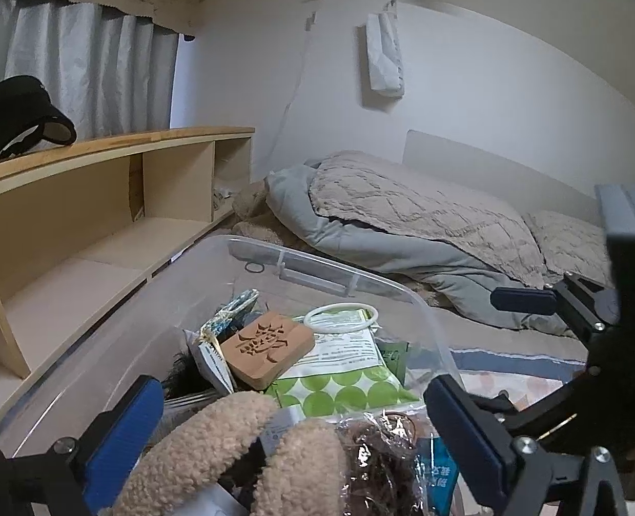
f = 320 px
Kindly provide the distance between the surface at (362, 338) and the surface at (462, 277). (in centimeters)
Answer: Looks like 53.2 centimeters.
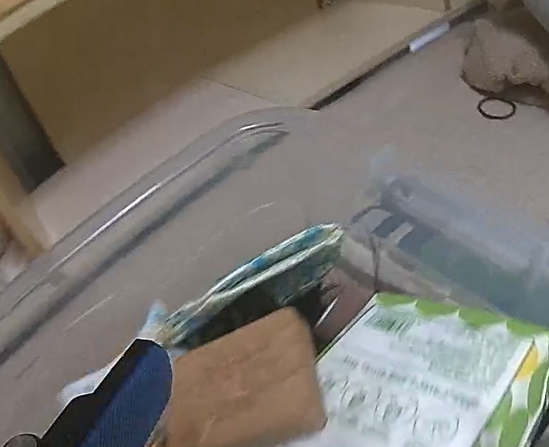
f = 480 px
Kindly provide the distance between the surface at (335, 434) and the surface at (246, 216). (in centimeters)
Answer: Looks like 13.7 centimeters.
